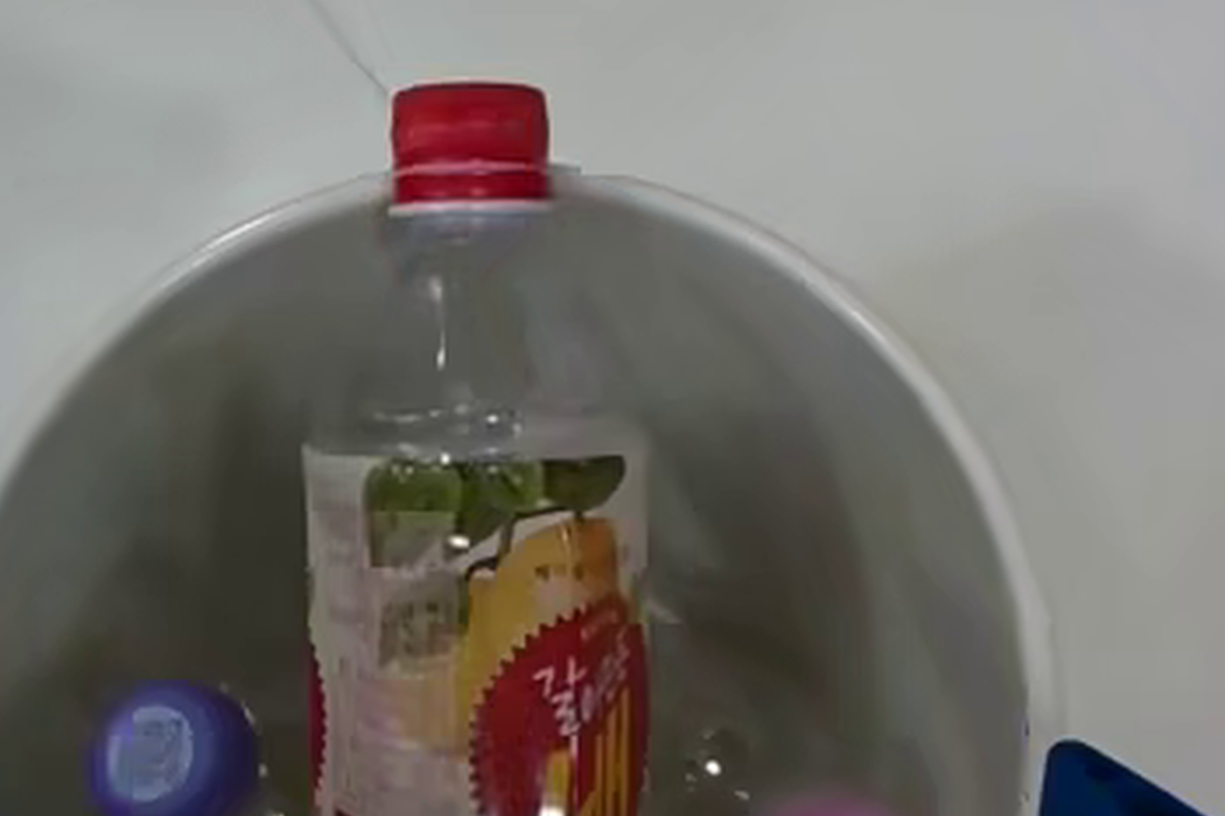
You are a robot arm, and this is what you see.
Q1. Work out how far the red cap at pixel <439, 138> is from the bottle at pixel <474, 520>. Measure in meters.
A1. I'd say 0.072 meters.

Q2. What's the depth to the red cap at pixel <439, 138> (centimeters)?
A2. Estimated at 25.7 centimeters.

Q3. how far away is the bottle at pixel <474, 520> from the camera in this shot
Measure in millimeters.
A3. The camera is 244 millimeters from the bottle at pixel <474, 520>.

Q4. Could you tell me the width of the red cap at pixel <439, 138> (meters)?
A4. The red cap at pixel <439, 138>: about 0.029 meters.

